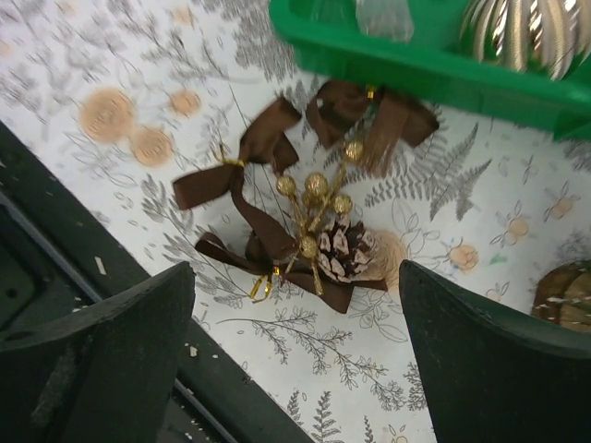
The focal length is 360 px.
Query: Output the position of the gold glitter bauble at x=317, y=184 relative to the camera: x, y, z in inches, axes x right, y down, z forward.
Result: [0.5, -1.1, 9.4]
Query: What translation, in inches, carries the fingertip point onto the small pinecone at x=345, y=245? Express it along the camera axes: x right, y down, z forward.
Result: [1.1, -0.3, 2.5]
